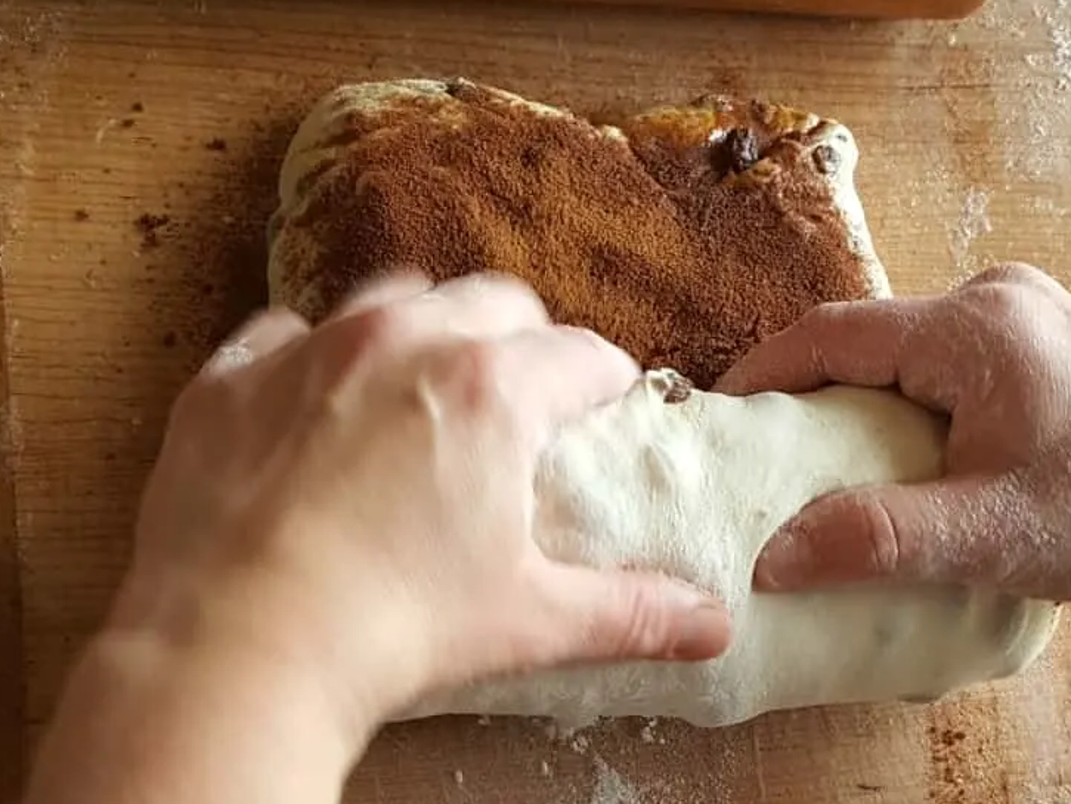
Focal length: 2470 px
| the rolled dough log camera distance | 26.5 inches |
